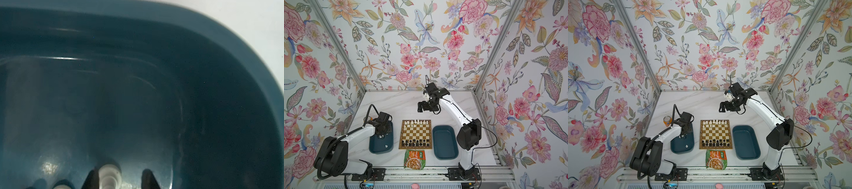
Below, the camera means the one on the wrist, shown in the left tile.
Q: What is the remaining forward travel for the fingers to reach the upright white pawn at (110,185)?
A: That'd be 1.6 cm.
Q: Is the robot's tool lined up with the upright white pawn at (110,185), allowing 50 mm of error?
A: Yep
